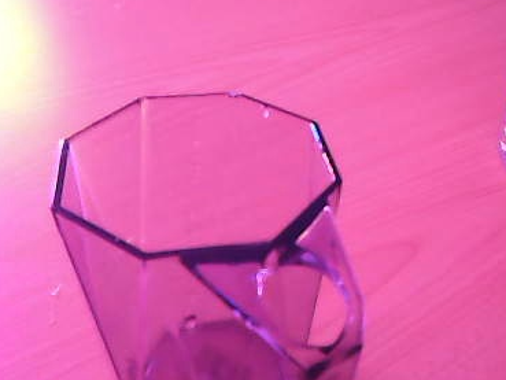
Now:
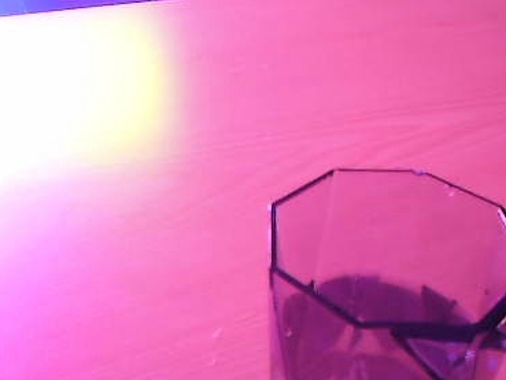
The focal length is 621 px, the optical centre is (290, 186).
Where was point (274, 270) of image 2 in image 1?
[58, 210]
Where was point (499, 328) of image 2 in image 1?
[298, 243]
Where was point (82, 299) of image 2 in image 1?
out of view
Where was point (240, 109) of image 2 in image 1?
[88, 52]
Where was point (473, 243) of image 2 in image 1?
[292, 164]
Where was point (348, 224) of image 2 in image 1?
[166, 156]
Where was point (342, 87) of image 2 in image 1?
[199, 23]
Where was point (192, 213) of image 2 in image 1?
[30, 166]
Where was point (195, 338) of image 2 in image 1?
[30, 297]
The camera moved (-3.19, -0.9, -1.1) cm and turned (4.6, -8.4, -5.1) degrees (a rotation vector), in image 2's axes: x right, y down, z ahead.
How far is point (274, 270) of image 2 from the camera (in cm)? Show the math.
In image 1: (58, 210)
Lens distortion: small
Corrected for the turn = (58, 210) rotated by (-4.6, 8.4, 5.1) degrees = (153, 242)
Parallax in x = 153 - 274 = -121 px
Pixels from centre = 153 - 290 = -137 px
Depth = (focal length · move right - pixels from centre · move ahead) / parallax = (621 · (-3.19) - (-137) · (-1.1)) / (-121) = (-1980.99 - 150.7) / (-121) = -2131.69 / (-121) = 17.6 cm
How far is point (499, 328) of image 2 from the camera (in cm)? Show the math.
In image 1: (298, 243)
Lens distortion: small
Corrected for the turn = (298, 243) rotated by (-4.6, 8.4, 5.1) degrees = (383, 299)
Parallax in x = 383 - 499 = -116 px
Pixels from centre = 383 - 290 = 93 px
Depth = (focal length · move right - pixels from centre · move ahead) / parallax = (621 · (-3.19) - 93 · (-1.1)) / (-116) = (-1980.99 - (-102.3)) / (-116) = -1878.69 / (-116) = 16.2 cm
